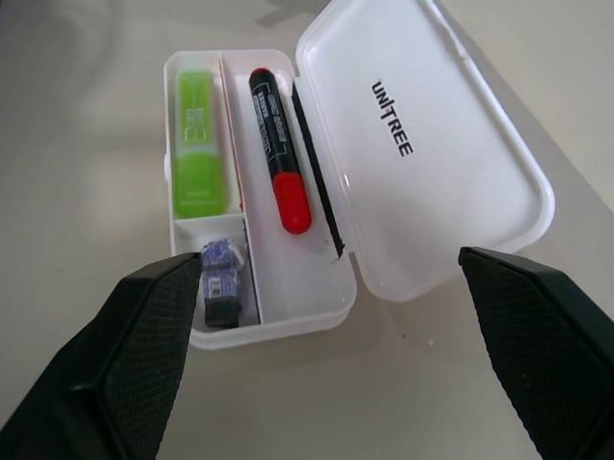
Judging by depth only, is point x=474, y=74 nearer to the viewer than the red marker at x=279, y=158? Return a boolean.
True
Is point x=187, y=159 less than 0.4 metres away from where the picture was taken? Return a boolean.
True
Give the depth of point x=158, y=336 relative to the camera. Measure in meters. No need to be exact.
0.07 metres.
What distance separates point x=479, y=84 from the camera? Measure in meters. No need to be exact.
0.16 metres.
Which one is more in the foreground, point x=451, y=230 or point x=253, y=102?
Point x=451, y=230.
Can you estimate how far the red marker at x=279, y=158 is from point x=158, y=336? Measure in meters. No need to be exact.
0.16 metres.
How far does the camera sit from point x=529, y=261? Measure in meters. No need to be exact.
0.08 metres.
